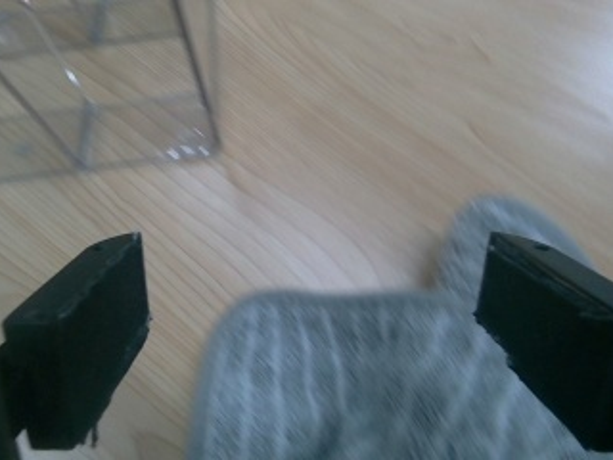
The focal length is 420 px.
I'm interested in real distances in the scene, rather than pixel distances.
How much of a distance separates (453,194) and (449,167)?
0.65 inches

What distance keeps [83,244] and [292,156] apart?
12.1cm

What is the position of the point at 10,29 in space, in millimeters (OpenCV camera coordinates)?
(-207, -140, 274)

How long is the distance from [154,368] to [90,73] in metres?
0.193

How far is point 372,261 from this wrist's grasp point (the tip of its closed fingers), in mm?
99

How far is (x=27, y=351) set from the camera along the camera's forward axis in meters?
0.060

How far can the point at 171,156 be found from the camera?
232 millimetres

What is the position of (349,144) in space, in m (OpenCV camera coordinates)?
(0.024, -0.048, 0.235)

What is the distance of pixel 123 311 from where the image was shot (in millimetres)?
81

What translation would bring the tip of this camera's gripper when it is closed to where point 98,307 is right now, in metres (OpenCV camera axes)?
(-0.038, 0.006, -0.041)

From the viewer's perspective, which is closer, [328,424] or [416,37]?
[328,424]

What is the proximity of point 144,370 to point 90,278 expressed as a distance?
0.129 m

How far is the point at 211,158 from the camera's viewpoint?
231 mm

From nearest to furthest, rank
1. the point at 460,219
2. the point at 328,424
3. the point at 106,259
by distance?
the point at 106,259
the point at 328,424
the point at 460,219

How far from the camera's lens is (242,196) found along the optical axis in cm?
22.1

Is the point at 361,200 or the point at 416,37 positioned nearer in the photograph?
the point at 361,200

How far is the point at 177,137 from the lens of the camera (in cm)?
23.7

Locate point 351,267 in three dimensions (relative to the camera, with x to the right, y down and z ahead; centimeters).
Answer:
(2.2, 1.8, 20.5)

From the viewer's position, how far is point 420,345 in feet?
0.582

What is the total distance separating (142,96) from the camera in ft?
0.819

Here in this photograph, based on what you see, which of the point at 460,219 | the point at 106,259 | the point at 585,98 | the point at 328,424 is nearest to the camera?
the point at 106,259

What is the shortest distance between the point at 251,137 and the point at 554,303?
0.190 metres

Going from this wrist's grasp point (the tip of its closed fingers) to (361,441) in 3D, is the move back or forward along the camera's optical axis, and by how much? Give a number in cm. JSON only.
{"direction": "forward", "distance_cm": 5.1}

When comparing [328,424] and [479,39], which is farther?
[479,39]

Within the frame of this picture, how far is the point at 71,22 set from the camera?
0.277m

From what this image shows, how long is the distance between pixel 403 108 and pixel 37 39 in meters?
0.249

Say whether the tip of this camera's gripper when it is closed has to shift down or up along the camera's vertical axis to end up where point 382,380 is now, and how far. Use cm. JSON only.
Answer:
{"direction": "down", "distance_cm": 5.5}
